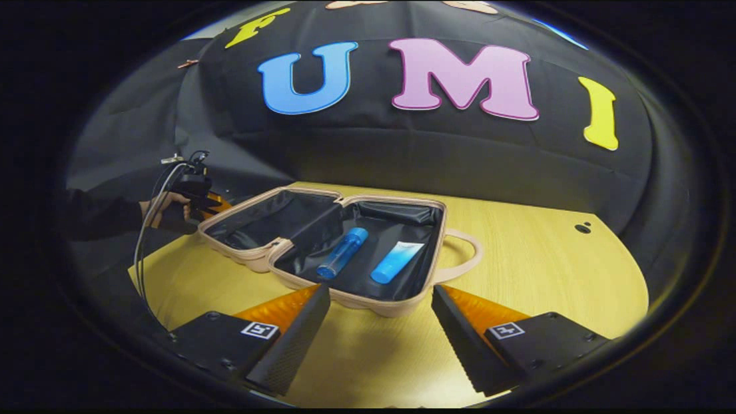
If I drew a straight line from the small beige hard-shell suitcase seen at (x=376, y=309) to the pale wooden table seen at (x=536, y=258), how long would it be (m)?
roughly 0.348m
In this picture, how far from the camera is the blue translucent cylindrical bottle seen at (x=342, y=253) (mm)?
That's 366mm.
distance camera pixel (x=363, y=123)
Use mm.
I'd say 533mm.
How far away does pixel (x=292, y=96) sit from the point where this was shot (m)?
Approximately 0.506m.
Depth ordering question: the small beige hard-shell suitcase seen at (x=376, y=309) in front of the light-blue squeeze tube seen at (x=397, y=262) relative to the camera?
Yes.
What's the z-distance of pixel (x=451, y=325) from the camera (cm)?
Pixel (x=451, y=325) sits about 10.0cm away.
